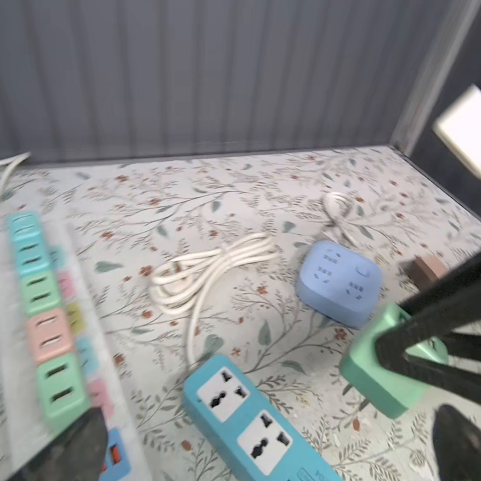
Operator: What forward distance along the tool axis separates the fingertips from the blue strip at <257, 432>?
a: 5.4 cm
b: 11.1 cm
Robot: b: 11.1 cm
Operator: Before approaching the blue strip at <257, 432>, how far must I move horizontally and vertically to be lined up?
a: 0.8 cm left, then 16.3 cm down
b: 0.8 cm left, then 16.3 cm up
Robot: a: 0.8 cm left, then 16.3 cm down
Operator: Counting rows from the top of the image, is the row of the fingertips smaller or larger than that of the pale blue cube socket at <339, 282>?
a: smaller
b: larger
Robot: b: larger
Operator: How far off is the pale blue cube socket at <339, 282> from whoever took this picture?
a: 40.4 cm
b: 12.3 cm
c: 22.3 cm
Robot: a: 40.4 cm
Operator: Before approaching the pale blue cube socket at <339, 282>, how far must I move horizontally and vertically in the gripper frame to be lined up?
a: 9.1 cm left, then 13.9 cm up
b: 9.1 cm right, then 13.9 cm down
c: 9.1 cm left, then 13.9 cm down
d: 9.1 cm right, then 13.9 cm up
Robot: b: 9.1 cm right, then 13.9 cm down
